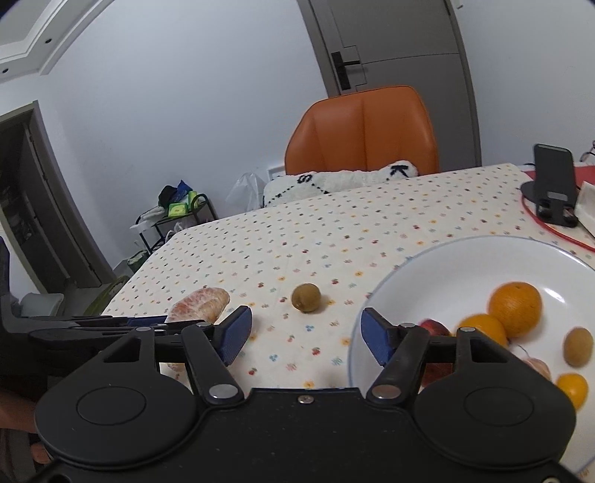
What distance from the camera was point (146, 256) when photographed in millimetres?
1988

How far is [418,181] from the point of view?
1.441 ft

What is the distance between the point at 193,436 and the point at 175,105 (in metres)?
2.03

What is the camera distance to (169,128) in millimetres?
1672

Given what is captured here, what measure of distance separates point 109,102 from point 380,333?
2.46m

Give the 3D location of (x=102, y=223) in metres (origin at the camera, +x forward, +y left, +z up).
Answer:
(2.233, 2.034, 0.221)

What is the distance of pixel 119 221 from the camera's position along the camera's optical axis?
218.1cm

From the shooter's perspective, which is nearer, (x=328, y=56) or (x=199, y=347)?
(x=199, y=347)

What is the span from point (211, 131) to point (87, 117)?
1.30 m

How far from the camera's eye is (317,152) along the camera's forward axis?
816mm

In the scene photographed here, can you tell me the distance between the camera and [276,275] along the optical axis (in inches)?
12.93

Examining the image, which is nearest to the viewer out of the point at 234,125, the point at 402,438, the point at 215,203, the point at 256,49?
the point at 402,438

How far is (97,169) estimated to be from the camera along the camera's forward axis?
6.264ft

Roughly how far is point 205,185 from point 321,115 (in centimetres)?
133.6

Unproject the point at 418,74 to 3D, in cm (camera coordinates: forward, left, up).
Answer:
(128.5, -64.9, 99.1)

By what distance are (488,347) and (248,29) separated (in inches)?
72.50

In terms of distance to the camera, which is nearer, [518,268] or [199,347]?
[199,347]

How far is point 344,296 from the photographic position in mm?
262

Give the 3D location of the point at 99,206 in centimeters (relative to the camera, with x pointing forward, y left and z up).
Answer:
(212.0, 198.4, 38.5)

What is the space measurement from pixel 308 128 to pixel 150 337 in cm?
83.0

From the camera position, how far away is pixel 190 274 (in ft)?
1.29

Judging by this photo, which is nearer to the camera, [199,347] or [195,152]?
[199,347]

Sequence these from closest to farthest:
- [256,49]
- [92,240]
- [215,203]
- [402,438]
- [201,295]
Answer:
[402,438], [201,295], [256,49], [215,203], [92,240]
